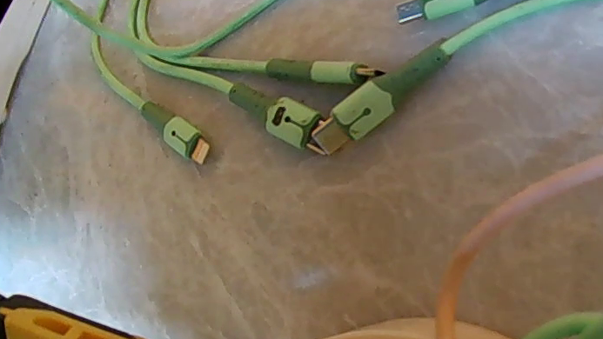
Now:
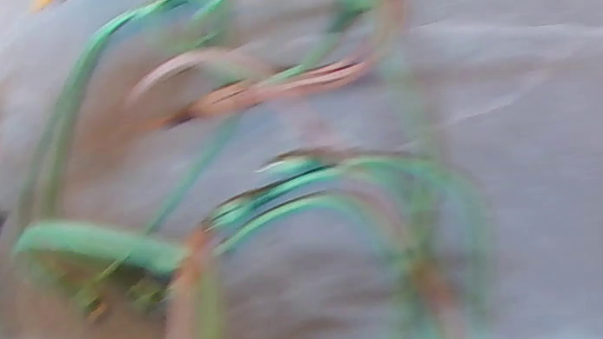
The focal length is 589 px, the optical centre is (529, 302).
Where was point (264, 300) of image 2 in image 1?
[522, 136]
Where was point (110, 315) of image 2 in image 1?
[219, 157]
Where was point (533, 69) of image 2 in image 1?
out of view
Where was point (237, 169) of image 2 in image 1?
out of view
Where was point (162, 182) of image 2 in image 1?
out of view
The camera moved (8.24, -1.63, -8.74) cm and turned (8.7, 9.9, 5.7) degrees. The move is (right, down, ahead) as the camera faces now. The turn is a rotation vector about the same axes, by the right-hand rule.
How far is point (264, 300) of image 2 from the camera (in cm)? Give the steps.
In image 1: (522, 136)
Lens distortion: too large to triangulate
Depth by eye ≈ 22.6 cm
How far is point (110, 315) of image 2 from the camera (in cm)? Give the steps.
In image 1: (219, 157)
Lens distortion: too large to triangulate
Depth by eye ≈ 22.2 cm
